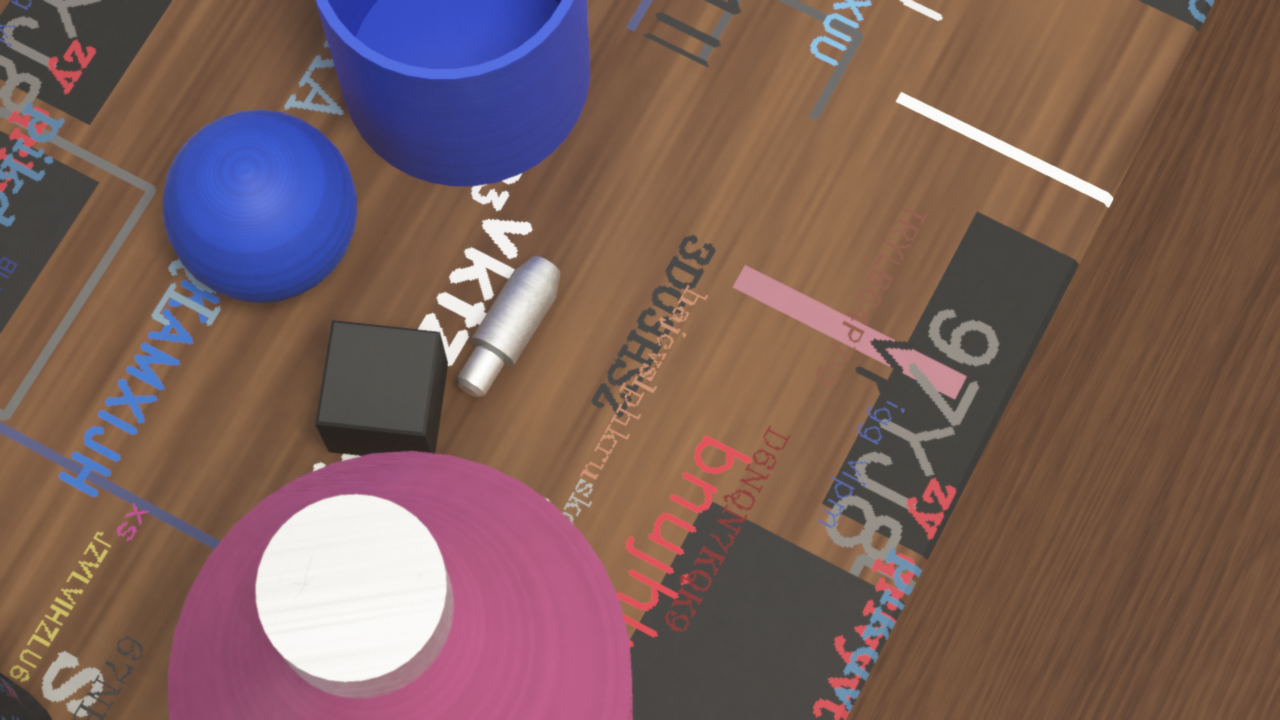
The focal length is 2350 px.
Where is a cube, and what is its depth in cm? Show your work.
Location: (381, 389)
Edges: (322, 385), (442, 398)
Span in the image = √((442 − 322)² + (398 − 385)²) = 121 px
Actual span ≈ 3.5 cm
Distance = focal length × actual span / span in the image = 2350 × 3.5 / 121 = 68.0 cm
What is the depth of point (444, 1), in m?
0.741
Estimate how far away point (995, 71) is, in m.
0.738
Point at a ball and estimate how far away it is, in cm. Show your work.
Location: (259, 206)
Edges: (231, 114), (287, 298)
Span in the image = √((287 − 231)² + (298 − 114)²) = 192 px
Actual span ≈ 5.6 cm
Distance = focal length × actual span / span in the image = 2350 × 5.6 / 192 = 68.5 cm
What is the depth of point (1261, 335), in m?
1.554
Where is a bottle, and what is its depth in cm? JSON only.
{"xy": [401, 605], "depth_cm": 37.0}
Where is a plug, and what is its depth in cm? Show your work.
Location: (509, 323)
Edges: (466, 392), (548, 262)
Span in the image = √((548 − 466)² + (392 − 262)²) = 154 px
Actual span ≈ 4.7 cm
Distance = focal length × actual span / span in the image = 2350 × 4.7 / 154 = 71.7 cm
